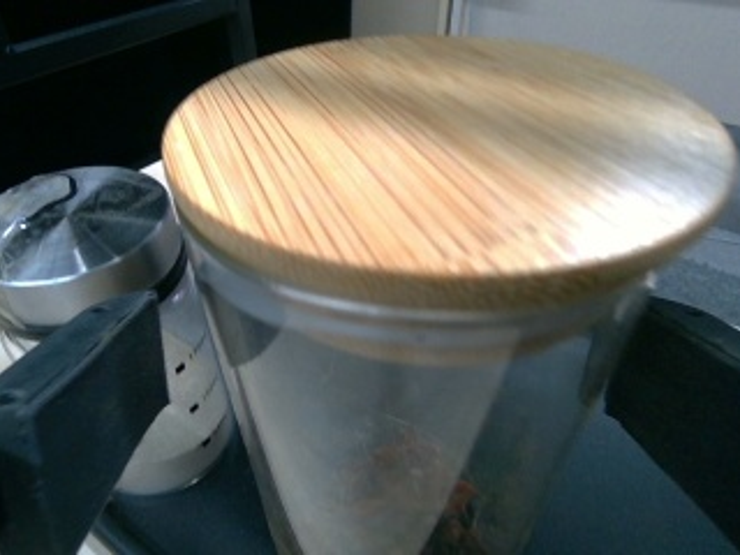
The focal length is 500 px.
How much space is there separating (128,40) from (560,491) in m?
0.248

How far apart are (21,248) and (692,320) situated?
0.143 meters

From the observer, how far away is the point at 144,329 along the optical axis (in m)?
0.084

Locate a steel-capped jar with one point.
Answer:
(68, 232)

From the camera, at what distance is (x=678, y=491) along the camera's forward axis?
191 mm

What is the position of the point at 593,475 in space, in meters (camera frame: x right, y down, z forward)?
(0.085, 0.075, 0.196)

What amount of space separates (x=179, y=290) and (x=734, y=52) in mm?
1376

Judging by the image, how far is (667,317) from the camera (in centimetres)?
8.2

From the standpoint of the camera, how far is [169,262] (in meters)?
0.134

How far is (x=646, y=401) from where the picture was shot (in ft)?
0.287

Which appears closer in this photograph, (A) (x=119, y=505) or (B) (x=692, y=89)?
(A) (x=119, y=505)

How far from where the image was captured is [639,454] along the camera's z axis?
202 mm

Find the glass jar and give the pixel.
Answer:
(405, 461)

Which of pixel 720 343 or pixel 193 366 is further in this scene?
pixel 193 366

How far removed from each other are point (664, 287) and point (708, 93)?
1.538 feet

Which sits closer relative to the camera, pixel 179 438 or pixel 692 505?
pixel 179 438

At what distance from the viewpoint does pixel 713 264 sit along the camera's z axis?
1.403m

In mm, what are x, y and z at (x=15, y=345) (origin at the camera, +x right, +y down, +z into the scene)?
(-92, 18, 123)

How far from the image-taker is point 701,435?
0.255ft
